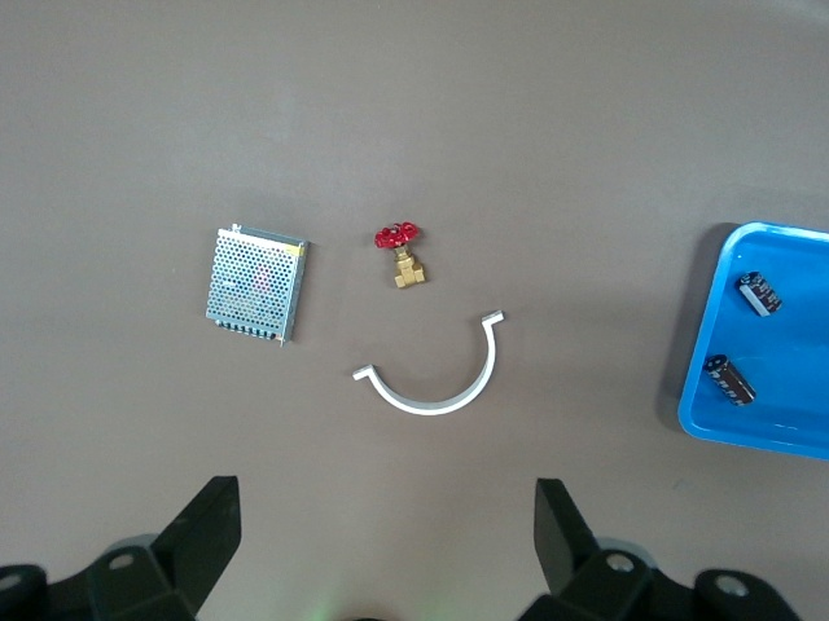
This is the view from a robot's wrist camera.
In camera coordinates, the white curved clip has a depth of 63 cm.
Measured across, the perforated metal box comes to 11 cm.
